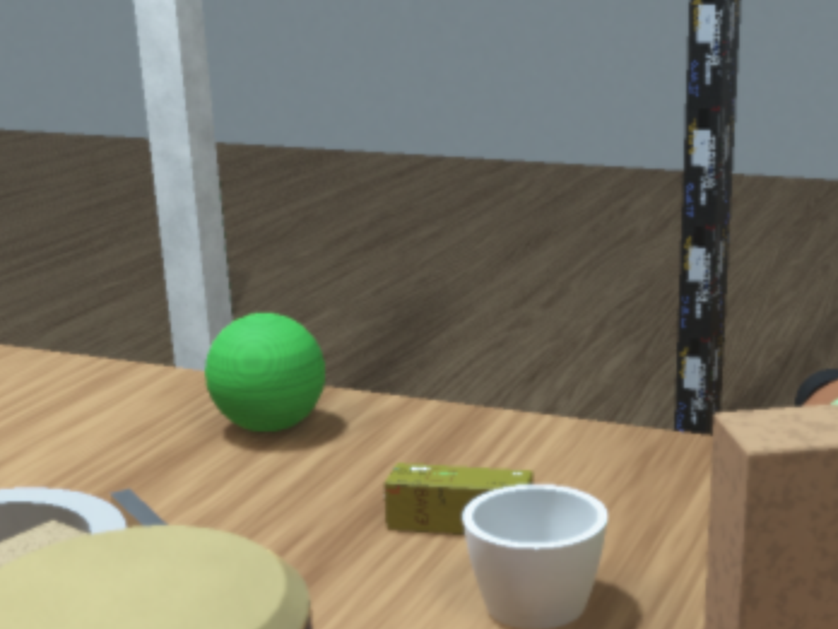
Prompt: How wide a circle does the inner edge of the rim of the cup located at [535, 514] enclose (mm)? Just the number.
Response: 45

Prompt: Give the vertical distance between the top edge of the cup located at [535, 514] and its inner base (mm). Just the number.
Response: 31

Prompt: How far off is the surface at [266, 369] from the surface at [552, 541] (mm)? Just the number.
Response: 184

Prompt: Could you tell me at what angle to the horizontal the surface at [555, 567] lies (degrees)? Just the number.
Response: 82

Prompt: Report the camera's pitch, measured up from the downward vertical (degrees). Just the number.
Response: 73

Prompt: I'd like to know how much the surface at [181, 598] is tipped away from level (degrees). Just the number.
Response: 0

